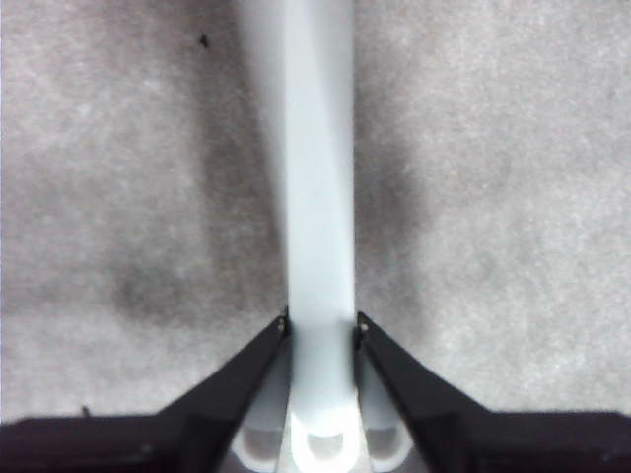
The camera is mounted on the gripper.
(1) If you stretched a string from the handle near x=317, y=197 straight to pixel x=536, y=141, how long would it be in cm? Digits only.
Solution: 9.4
(2) How far does the camera sit from the handle near x=317, y=197 in cm? Digits only.
Solution: 11.1
(3) At what distance from the camera does pixel x=181, y=266 appear in cm? Digits only.
Solution: 14.1
(4) Range to pixel x=536, y=141 in cm? Digits only.
Solution: 15.9
(5) Depth of pixel x=111, y=390 from the viewer in cm? Digits only.
Solution: 13.9
(6) Give the 3D distance separating pixel x=566, y=161 and pixel x=111, y=390. Give it in cm. Digits only.
Solution: 17.1
(7) How far off is pixel x=487, y=331 from whoever took this picture in cm? Digits only.
Solution: 15.7
